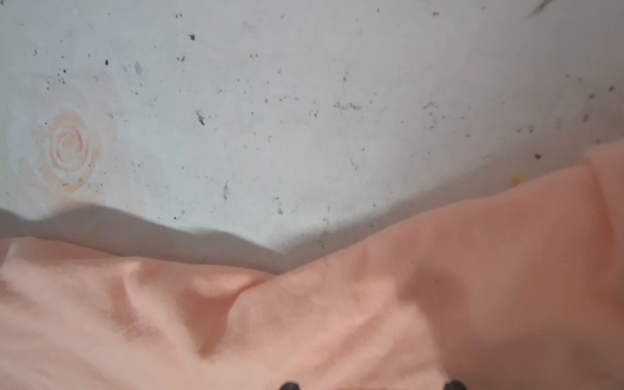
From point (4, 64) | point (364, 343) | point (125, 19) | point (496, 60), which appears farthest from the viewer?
point (4, 64)

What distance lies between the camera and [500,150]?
111 mm

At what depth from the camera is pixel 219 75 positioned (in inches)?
6.25

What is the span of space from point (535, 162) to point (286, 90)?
0.299 feet

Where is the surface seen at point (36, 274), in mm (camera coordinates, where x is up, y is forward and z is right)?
(-35, 203, -128)

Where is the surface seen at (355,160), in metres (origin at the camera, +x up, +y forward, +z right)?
(0.011, 0.135, 0.016)

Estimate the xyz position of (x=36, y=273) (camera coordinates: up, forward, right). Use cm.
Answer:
(-3.5, 20.3, -12.8)

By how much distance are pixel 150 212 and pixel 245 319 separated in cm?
7.1

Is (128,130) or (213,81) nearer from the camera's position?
(213,81)

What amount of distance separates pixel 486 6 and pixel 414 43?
2.4cm

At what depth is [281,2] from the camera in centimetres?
14.1

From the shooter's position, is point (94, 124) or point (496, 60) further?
point (94, 124)

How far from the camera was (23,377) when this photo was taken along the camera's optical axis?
0.240 metres

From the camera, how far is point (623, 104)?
93 millimetres

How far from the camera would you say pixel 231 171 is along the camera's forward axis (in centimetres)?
16.2

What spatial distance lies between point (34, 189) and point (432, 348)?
0.221 m

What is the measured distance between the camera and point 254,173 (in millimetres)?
157

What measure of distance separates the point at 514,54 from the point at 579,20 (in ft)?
0.062

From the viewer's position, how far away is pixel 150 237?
190mm

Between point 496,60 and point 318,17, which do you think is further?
point 318,17

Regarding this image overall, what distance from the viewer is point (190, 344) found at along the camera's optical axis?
16.3 centimetres

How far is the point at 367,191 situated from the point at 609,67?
3.23 inches

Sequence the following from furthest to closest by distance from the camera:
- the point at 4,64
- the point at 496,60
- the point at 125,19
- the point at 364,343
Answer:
1. the point at 4,64
2. the point at 125,19
3. the point at 364,343
4. the point at 496,60
